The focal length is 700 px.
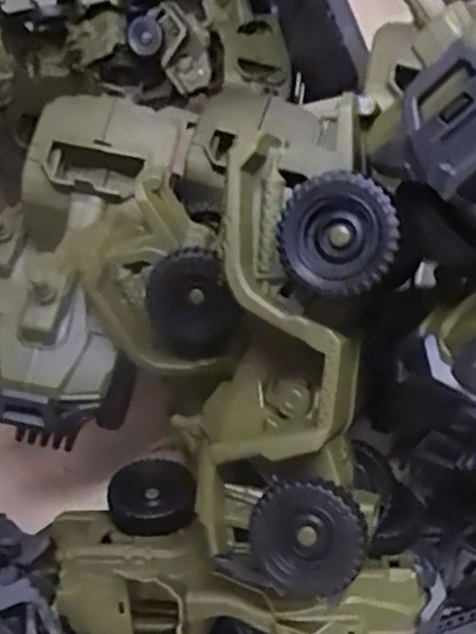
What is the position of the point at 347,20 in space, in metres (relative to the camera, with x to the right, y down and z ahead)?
(0.095, -0.258, 0.620)

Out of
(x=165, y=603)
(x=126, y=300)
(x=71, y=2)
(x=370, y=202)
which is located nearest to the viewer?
(x=370, y=202)

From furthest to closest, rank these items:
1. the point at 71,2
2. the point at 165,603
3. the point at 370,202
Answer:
the point at 71,2 > the point at 165,603 > the point at 370,202

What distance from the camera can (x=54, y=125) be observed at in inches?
15.20

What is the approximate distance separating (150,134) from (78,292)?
0.337 feet

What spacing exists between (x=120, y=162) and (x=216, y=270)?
11.9 centimetres

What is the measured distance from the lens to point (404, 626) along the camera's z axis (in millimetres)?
322

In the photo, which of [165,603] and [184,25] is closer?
[165,603]

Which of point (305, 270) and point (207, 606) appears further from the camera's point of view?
point (207, 606)

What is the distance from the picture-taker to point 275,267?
26.9cm

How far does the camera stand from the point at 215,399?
0.303 m

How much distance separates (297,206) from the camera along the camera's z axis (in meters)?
0.252

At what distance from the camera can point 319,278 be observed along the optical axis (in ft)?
0.817

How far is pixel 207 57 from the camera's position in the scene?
842 millimetres

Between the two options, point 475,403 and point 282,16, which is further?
point 282,16

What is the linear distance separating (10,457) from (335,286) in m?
0.313

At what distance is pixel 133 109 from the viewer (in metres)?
0.393

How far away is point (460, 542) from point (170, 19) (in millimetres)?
673

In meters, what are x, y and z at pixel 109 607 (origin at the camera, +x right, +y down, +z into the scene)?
(-0.063, 0.143, 0.338)

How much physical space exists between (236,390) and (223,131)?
0.213 meters

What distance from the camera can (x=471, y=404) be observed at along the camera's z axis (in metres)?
0.253

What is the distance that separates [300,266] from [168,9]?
0.657m

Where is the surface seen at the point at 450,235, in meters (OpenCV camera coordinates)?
(0.073, -0.028, 0.240)
